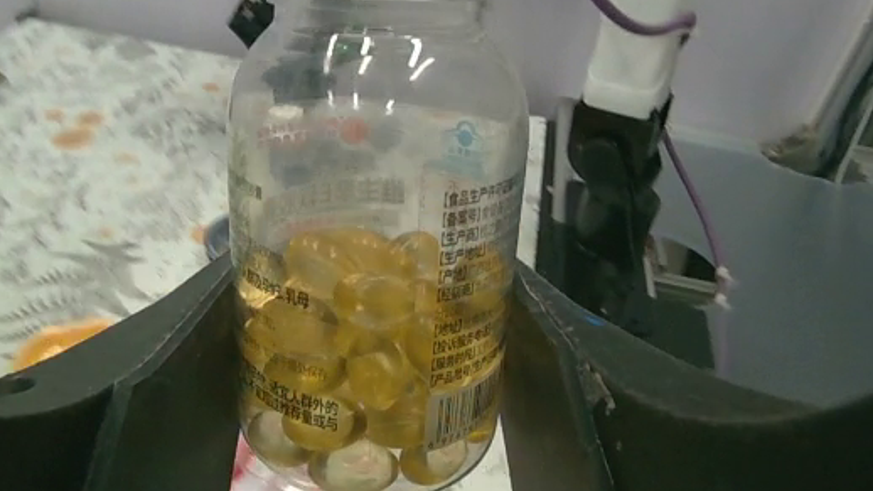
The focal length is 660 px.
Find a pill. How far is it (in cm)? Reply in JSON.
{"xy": [359, 471], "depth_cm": 10.5}
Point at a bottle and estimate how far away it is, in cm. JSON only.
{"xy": [381, 118], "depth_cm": 9.5}
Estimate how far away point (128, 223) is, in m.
0.565
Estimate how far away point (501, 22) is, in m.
0.796
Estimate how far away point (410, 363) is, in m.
0.102
